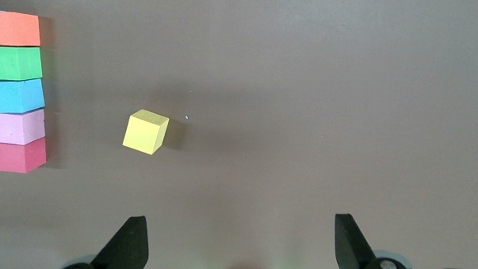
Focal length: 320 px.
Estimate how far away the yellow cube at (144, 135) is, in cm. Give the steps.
Actual size: about 8.0 cm
Endpoints: (139, 150), (152, 112)
Apparent size = sqrt((152 - 139)^2 + (150 - 112)^2) = 40 px
Depth = focal length * actual size / apparent size = 320 * 8.0 / 40 = 64.0 cm
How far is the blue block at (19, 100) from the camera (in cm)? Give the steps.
Actual size: about 6.0 cm
Endpoints: (19, 81), (20, 112)
Apparent size = sqrt((20 - 19)^2 + (112 - 81)^2) = 31 px
Depth = focal length * actual size / apparent size = 320 * 6.0 / 31 = 61.9 cm
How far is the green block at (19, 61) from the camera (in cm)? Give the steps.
Actual size: about 6.2 cm
Endpoints: (19, 47), (19, 80)
Apparent size = 80 - 47 = 33 px
Depth = focal length * actual size / apparent size = 320 * 6.2 / 33 = 60.1 cm
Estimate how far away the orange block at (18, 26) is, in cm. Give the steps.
Actual size: about 5.9 cm
Endpoints: (18, 13), (18, 45)
Apparent size = 45 - 13 = 32 px
Depth = focal length * actual size / apparent size = 320 * 5.9 / 32 = 59.0 cm
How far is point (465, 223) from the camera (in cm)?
68.3
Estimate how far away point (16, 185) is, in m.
0.705
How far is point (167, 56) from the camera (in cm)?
63.5
